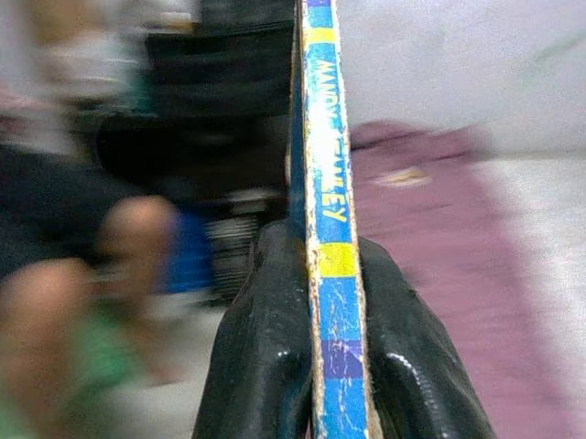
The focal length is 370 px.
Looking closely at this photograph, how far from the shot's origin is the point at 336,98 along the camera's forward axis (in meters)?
0.076

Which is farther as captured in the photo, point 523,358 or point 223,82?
point 223,82

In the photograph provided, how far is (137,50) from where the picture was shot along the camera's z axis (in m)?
0.942

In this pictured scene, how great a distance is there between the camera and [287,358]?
0.056 meters

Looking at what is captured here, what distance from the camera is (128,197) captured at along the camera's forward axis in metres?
0.870

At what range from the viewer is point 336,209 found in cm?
6.7

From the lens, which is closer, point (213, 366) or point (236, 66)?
point (213, 366)

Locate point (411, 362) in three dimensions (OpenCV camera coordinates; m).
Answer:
(0.018, 0.022, 0.057)

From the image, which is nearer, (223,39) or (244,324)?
(244,324)

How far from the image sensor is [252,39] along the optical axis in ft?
2.725

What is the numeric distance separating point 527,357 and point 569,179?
663 millimetres

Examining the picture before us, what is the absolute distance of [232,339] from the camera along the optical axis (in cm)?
6.2

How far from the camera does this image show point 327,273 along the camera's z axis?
0.063 m

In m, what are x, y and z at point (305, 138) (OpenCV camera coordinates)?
(0.002, -0.015, 0.073)

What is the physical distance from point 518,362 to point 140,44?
1.013 meters

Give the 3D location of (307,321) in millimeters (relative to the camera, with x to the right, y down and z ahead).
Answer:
(2, 17, 61)

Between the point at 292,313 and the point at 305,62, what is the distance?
5.2 cm

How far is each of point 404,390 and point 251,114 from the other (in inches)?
35.46

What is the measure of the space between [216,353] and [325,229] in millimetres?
28

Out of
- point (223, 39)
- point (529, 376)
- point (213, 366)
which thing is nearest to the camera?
point (213, 366)

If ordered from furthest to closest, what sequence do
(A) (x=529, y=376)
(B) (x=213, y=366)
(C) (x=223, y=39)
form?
(C) (x=223, y=39), (A) (x=529, y=376), (B) (x=213, y=366)

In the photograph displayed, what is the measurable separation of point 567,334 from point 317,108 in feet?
1.737

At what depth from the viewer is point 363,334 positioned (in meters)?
0.060
